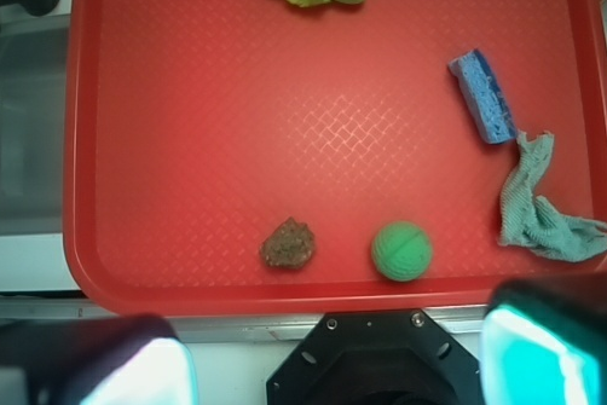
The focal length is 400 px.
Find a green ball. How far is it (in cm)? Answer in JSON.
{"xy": [400, 250], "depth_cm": 26.5}
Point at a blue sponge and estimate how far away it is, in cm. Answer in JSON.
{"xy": [485, 97], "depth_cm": 27.4}
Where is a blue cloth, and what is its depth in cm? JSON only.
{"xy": [537, 206], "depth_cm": 28.1}
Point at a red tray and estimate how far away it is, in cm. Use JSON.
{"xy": [218, 144], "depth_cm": 29.6}
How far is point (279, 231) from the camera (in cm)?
28.5
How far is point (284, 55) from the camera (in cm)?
30.1
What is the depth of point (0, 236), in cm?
30.0
